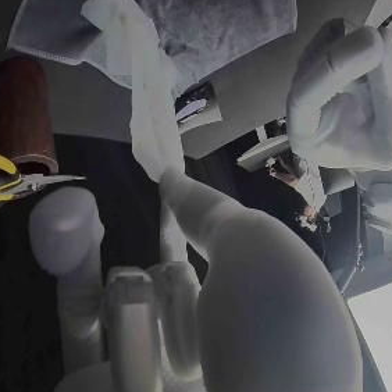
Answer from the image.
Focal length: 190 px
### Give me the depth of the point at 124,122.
37.5 centimetres

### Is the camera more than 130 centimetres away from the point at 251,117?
no

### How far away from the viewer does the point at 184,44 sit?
25.7 centimetres

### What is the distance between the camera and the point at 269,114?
63.6 centimetres

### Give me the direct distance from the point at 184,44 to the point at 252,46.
12.7 centimetres

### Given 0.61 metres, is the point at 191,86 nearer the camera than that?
yes

